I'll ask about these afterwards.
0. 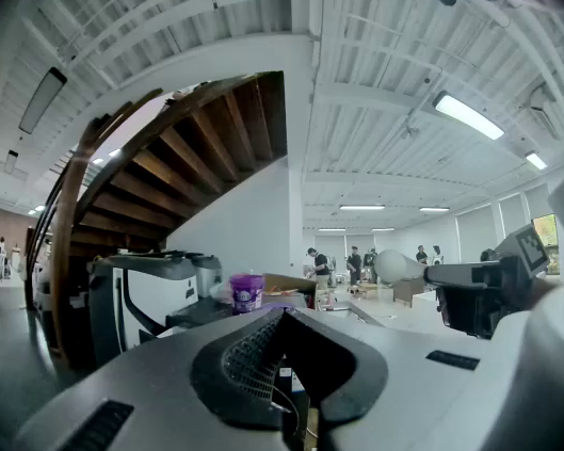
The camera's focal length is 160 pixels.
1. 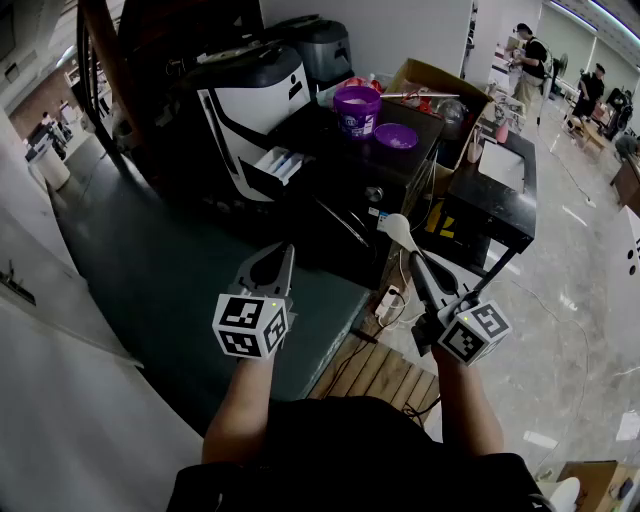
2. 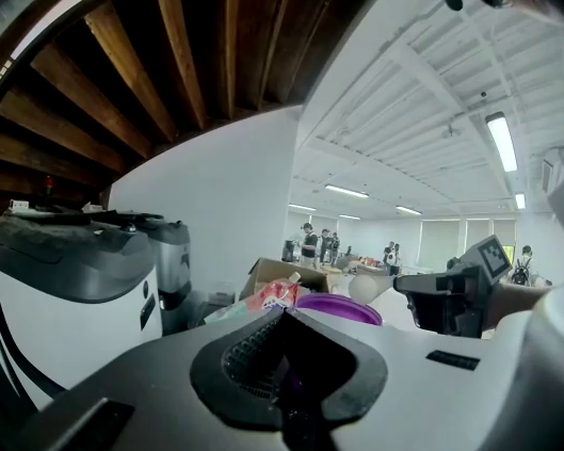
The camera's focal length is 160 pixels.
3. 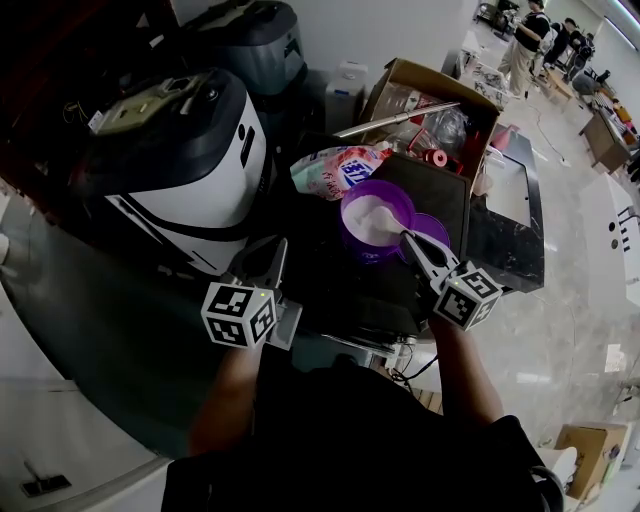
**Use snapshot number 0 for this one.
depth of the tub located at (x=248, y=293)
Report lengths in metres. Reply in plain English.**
About 0.656m.

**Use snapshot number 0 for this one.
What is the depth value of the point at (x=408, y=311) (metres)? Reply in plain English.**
It's roughly 2.749m from the lens.

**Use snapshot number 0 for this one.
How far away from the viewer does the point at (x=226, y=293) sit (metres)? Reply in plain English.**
Close to 0.813m.

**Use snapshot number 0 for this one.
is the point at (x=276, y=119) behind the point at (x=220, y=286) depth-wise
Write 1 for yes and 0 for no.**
1

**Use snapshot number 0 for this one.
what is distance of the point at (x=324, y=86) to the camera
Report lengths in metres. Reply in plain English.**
About 1.054m.

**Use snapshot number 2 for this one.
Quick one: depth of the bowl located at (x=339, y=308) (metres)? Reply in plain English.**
Somewhere near 0.337m.

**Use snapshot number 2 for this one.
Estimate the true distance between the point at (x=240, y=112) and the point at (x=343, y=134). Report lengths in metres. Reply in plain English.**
roughly 1.478m

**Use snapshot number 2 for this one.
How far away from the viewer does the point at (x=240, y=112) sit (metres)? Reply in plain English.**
Maybe 1.298m.

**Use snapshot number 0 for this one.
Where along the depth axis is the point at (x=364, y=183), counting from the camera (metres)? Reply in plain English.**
The point at (x=364, y=183) sits about 3.037m away.

